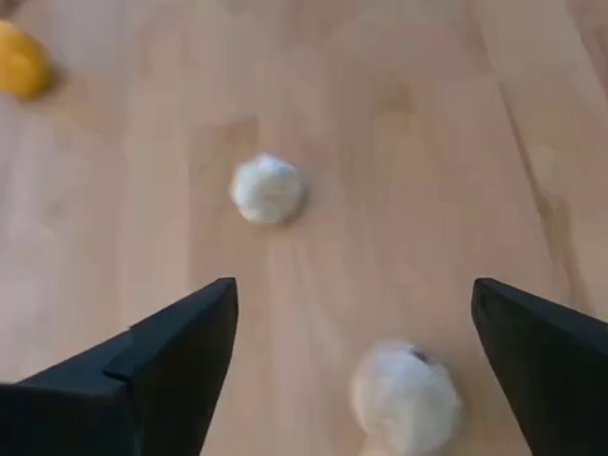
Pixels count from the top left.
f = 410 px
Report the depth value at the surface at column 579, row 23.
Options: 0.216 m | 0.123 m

0.216 m

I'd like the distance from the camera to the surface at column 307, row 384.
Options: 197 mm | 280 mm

197 mm

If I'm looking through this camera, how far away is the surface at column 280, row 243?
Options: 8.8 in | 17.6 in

8.8 in

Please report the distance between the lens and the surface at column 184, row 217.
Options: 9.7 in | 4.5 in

9.7 in

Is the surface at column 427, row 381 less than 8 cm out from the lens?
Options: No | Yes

No

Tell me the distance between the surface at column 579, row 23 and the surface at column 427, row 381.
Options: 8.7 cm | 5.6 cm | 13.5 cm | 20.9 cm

20.9 cm

